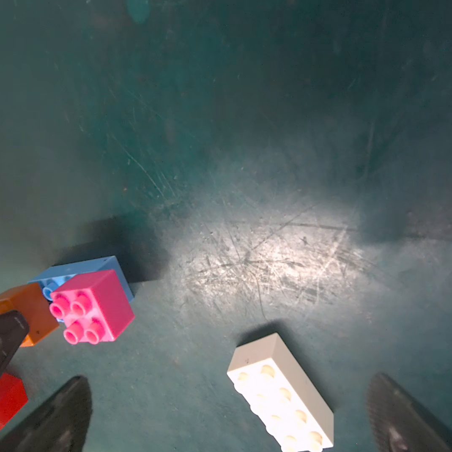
If the small pink plastic brick @ (x=90, y=303) were pushed directly toward the centre of the photo, which way would it move in the image, right or left? Answer: Right.
In a top-bottom mirrored copy of this photo, which side shows the small pink plastic brick @ (x=90, y=303), right or left? Answer: Left.
Should a hand pushing the orange brick @ (x=23, y=299) toward the gripper rest on its left side, camera's view? Answer: Yes.
